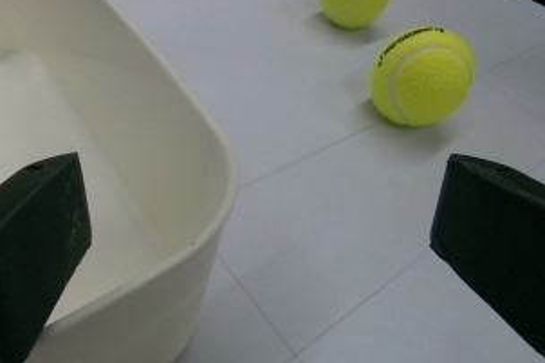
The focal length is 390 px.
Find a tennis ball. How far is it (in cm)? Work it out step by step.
Position in the image: (423, 65)
Edges: (422, 27), (422, 125)
Size in pixels = 125 − 27 = 98 px
True size ≈ 6.3 cm
Distance = focal length × true size / size in pixels = 390 × 6.3 / 98 = 25.1 cm
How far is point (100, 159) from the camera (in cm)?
22.6
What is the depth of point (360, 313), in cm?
18.9
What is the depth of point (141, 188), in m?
0.20
